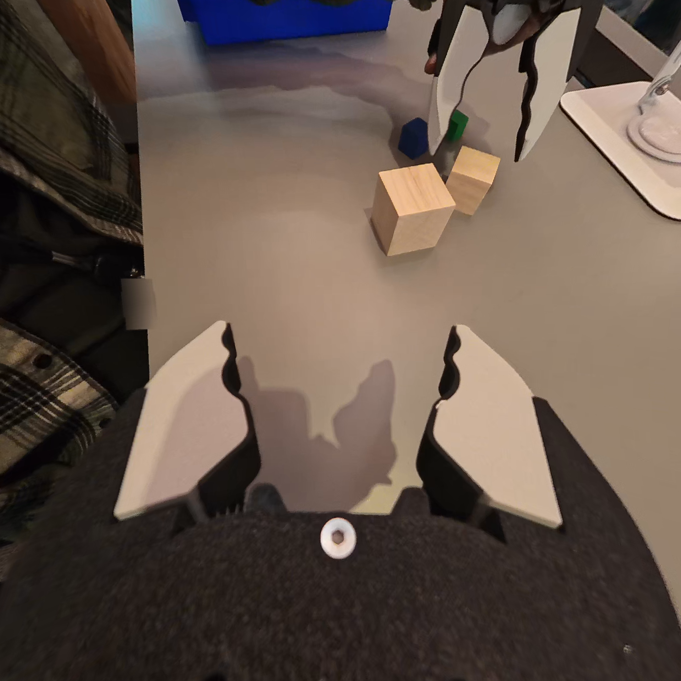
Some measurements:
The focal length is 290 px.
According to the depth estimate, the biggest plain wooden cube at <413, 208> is 23 centimeters from the camera.
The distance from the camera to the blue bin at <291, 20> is 39 centimeters.
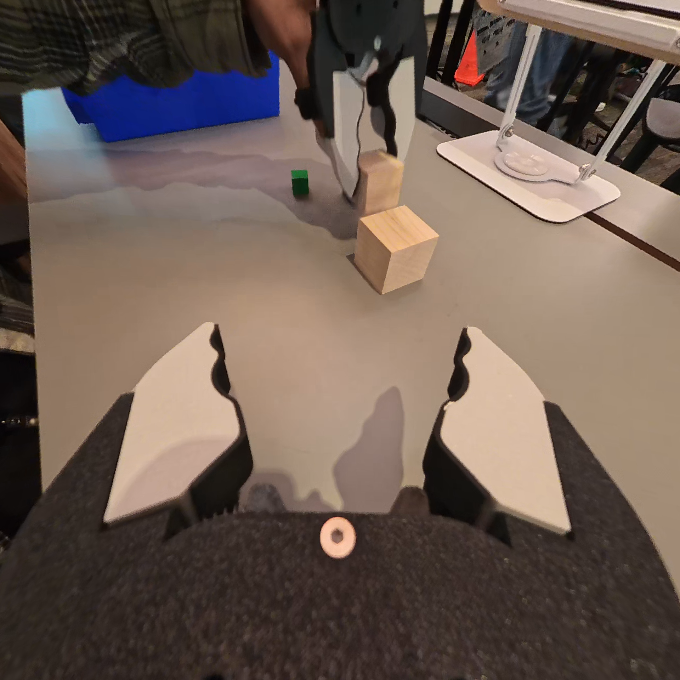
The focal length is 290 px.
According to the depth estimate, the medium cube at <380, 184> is 26 centimeters from the camera.
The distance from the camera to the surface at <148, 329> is 24 centimeters.
